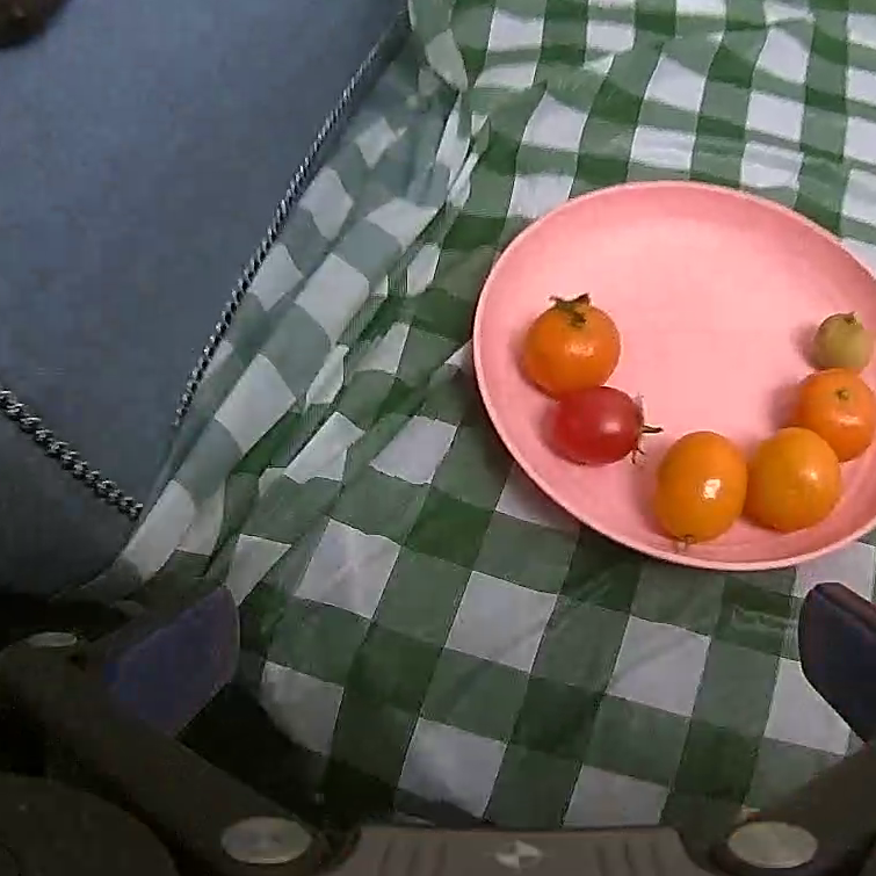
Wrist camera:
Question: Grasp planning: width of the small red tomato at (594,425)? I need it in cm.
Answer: 3.6 centimeters

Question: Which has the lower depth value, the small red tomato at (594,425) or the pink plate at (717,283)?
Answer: the small red tomato

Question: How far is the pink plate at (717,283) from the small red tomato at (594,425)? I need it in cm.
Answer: 11.0 centimeters

